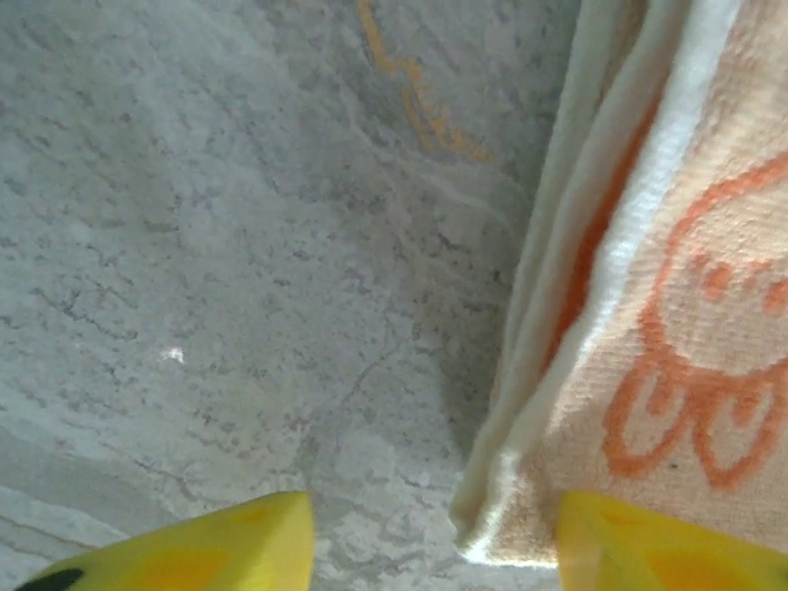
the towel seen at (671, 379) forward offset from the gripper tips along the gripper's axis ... 18 mm
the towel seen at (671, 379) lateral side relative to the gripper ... right
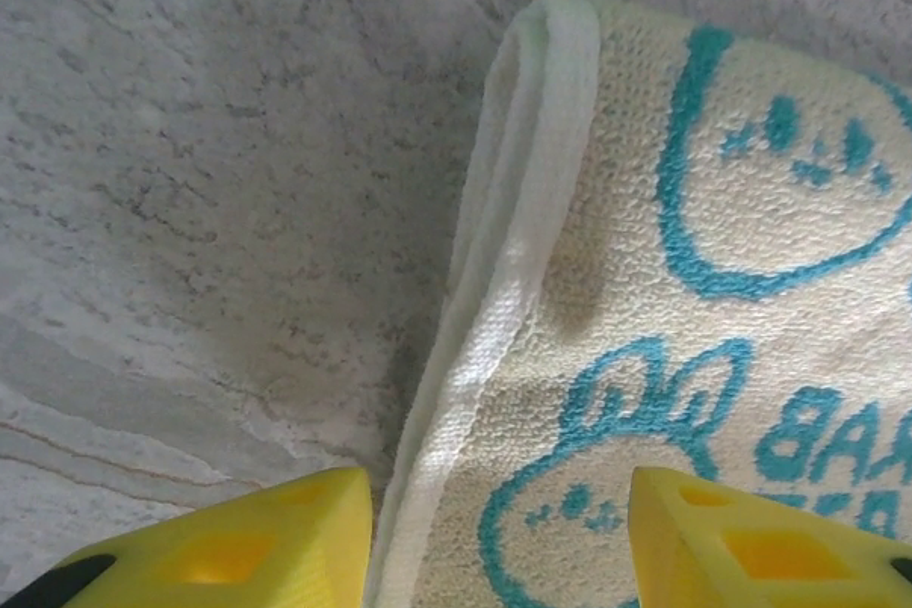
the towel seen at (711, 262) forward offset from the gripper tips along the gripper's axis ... 17 mm
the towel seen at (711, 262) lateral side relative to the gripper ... right
